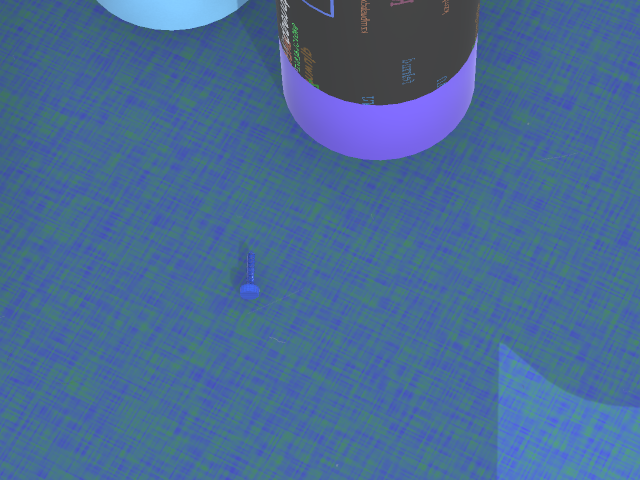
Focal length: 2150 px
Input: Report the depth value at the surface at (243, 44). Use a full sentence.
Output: The image puts the surface at (243, 44) at a depth of 85.7cm.
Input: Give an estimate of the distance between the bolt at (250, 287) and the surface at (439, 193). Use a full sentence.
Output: The estimated distance from the surface at (439, 193) to the bolt at (250, 287) is 8.4cm.
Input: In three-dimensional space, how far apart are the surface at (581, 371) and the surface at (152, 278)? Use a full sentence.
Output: Taking depth into account, the surface at (581, 371) and the surface at (152, 278) are 16.4cm apart.
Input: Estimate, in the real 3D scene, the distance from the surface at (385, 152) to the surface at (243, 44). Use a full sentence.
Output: Measured in 3D, the distance from the surface at (385, 152) to the surface at (243, 44) is 7.8cm.
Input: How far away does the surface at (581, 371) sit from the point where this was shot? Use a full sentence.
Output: The depth at the surface at (581, 371) is 78.5cm.
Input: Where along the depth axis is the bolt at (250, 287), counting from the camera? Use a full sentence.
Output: From the viewpoint of this photo, the bolt at (250, 287) is 79.7cm away.
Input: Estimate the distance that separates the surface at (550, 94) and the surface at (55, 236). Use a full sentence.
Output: The surface at (55, 236) lies at a distance from the surface at (550, 94) of about 20.0cm.
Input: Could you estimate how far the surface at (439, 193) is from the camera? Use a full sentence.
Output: The surface at (439, 193) has a depth from the camera of 82.2cm.
